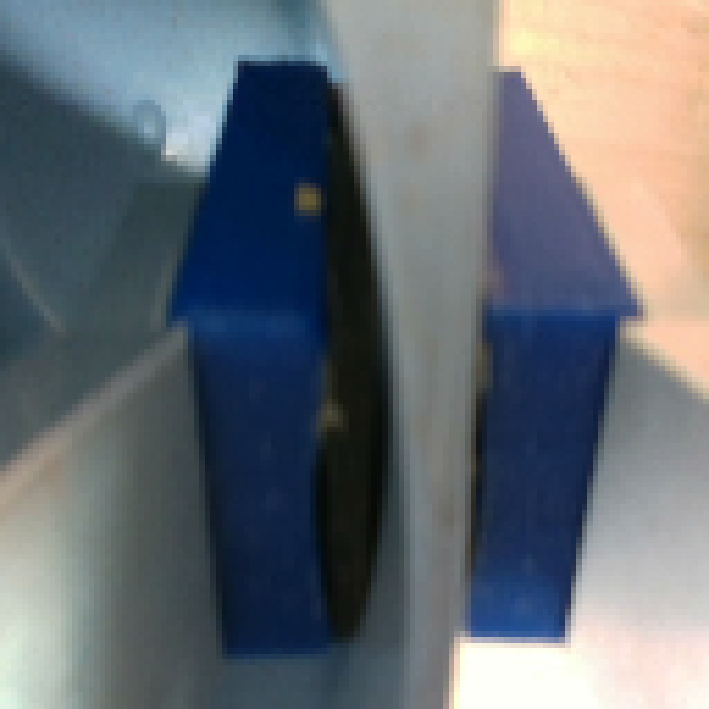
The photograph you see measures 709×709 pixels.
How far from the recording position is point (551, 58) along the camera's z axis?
9.80 inches

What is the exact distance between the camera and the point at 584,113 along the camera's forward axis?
0.264 metres

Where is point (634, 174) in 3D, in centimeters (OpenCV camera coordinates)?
(11.6, -5.5, 28.6)

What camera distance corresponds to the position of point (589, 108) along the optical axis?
0.868 ft

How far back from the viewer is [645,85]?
274mm

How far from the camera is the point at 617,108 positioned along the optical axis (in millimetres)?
271

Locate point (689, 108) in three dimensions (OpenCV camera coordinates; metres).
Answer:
(0.140, -0.077, 0.289)

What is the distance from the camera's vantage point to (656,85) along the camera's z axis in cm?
27.7

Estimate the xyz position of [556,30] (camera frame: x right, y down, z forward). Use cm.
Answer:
(7.2, -8.6, 24.6)

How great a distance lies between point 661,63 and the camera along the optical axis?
0.275m

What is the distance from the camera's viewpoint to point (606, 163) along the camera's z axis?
277mm

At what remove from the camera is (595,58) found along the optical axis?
0.847 ft
